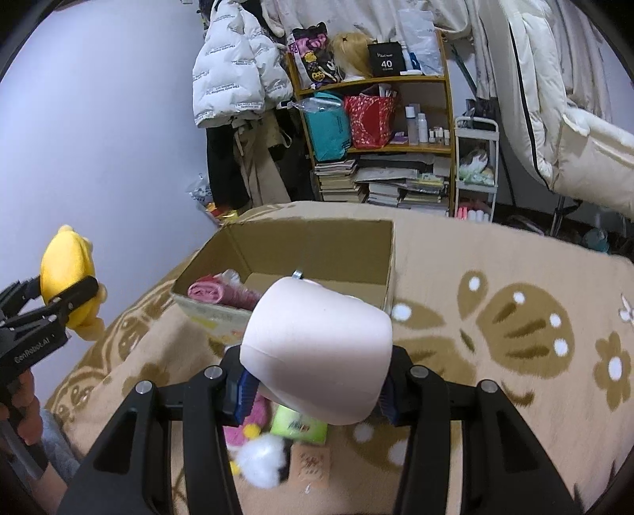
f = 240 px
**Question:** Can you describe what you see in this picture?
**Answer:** A black gripper holds a pale pink soft object over a bed with a floral cover and an open box, while another gripper at the left holds a yellow plush toy and shelves and clothes fill the background.

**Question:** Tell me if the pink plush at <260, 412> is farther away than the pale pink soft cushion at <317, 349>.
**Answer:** yes

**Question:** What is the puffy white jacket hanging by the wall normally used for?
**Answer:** Keeping a person warm

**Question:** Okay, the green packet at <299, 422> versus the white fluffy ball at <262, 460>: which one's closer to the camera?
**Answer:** the white fluffy ball

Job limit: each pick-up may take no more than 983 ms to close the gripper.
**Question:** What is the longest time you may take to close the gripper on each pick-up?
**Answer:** 983 ms

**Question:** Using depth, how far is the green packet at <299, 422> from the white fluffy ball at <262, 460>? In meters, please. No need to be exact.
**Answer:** around 0.05 metres

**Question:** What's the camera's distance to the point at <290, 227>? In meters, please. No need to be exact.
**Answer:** around 0.32 metres

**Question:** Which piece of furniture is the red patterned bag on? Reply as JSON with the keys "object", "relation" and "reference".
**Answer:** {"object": "red patterned bag", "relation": "on", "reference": "wooden shelf"}

